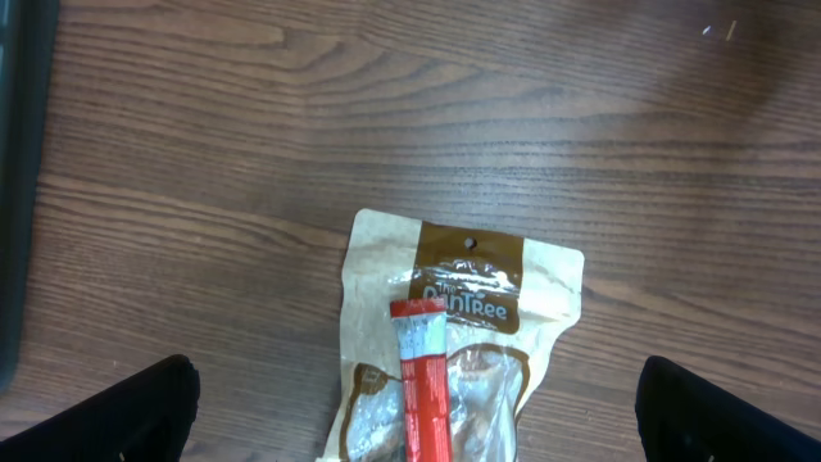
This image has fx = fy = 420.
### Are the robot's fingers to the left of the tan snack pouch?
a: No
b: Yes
b

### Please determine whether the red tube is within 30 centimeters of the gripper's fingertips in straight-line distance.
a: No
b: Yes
b

